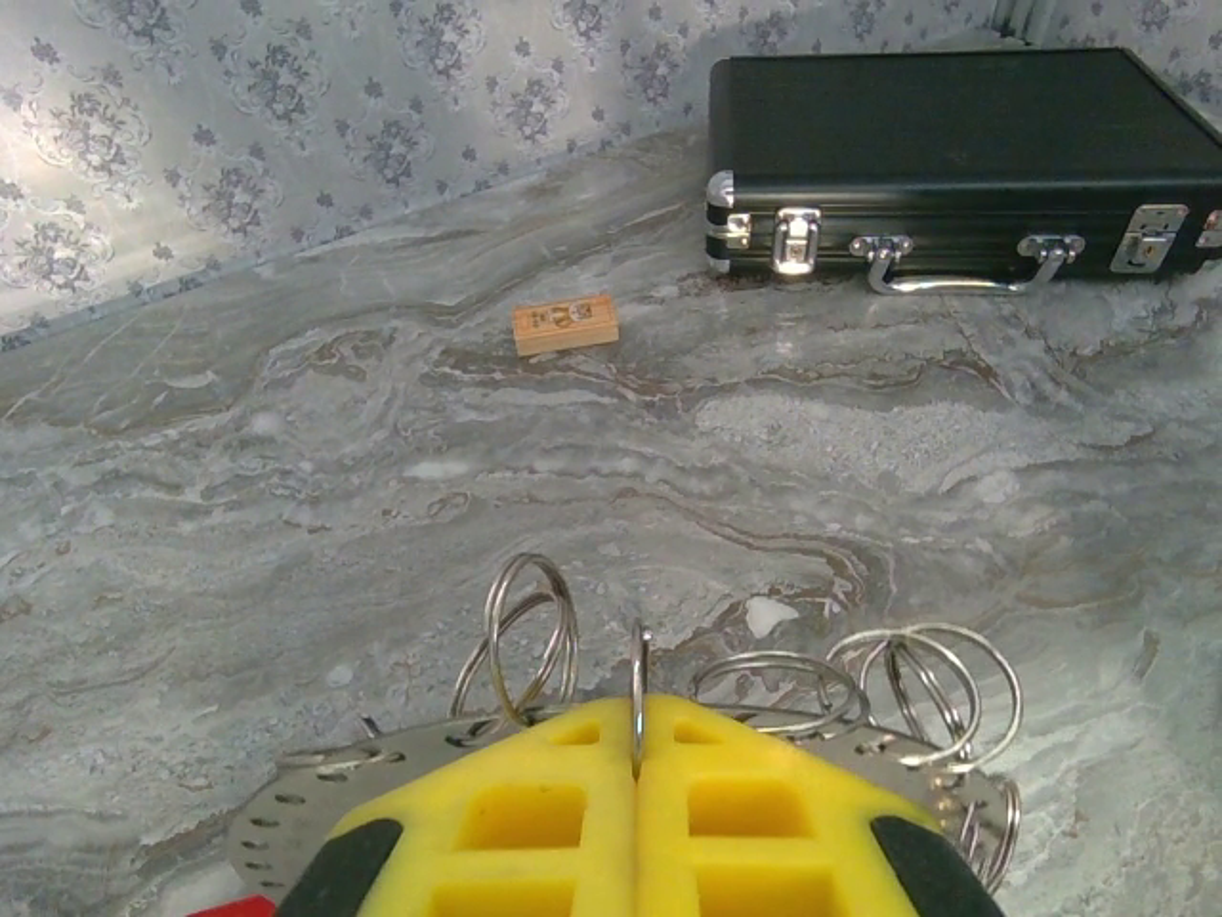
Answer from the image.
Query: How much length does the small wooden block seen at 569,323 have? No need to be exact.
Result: Approximately 6 cm.
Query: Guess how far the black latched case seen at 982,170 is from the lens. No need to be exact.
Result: 42 cm.
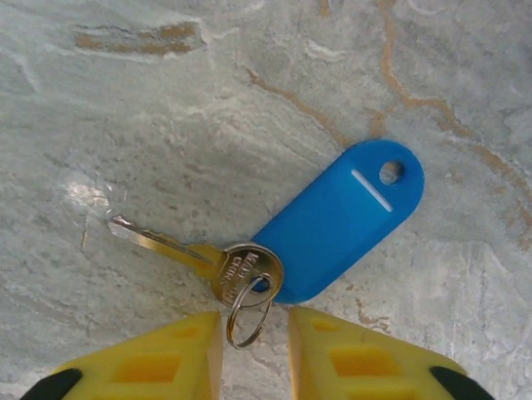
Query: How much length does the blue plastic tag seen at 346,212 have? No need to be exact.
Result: Approximately 4 cm.
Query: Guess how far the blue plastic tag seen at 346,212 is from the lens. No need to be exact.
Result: 9 cm.
